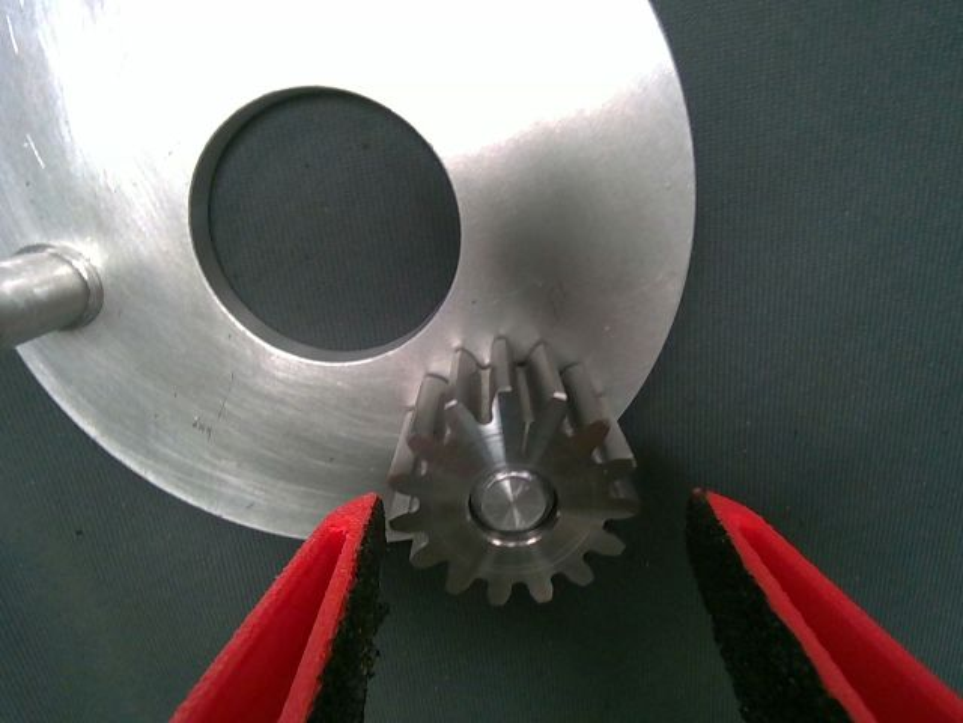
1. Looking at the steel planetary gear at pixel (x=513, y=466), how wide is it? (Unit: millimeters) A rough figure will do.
39 millimeters
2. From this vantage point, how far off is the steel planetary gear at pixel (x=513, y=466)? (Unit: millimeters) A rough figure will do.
92 millimeters
